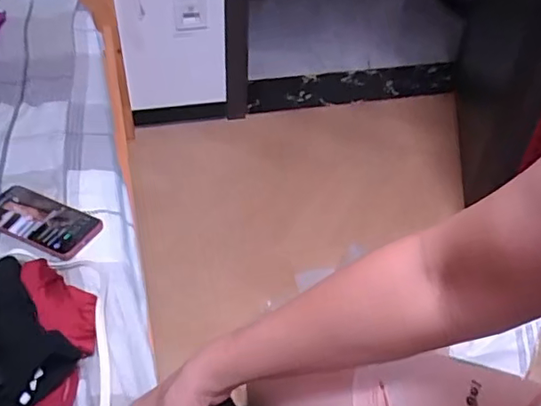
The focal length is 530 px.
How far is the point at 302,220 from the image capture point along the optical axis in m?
1.404

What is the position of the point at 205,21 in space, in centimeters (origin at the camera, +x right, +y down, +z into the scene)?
(-20.6, -57.2, 168.4)

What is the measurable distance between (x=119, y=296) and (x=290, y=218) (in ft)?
2.506

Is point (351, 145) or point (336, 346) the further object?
point (351, 145)

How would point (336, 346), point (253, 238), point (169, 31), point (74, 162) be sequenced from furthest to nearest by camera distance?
point (169, 31) → point (253, 238) → point (74, 162) → point (336, 346)

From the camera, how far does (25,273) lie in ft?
2.010

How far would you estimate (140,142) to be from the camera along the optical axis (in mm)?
1639

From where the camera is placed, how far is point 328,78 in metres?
2.070

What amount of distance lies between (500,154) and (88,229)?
0.918 metres

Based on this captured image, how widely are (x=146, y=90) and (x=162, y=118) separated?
0.103 m

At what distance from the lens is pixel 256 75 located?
203.9cm

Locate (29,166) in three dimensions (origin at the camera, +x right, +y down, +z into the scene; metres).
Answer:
(-0.371, -0.056, 0.834)

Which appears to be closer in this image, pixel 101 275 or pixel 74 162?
pixel 101 275

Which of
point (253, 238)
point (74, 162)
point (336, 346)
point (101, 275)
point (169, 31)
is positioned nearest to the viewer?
point (336, 346)

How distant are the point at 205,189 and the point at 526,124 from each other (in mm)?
811

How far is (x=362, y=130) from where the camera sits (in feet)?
5.694

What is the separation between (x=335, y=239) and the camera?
1371 mm

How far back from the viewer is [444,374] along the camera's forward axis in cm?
45.0

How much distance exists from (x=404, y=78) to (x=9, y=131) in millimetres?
1506

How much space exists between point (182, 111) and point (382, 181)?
0.670m

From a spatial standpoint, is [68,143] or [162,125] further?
[162,125]

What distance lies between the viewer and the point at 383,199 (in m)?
1.484

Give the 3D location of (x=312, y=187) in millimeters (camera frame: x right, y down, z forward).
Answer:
(120, -44, 1494)
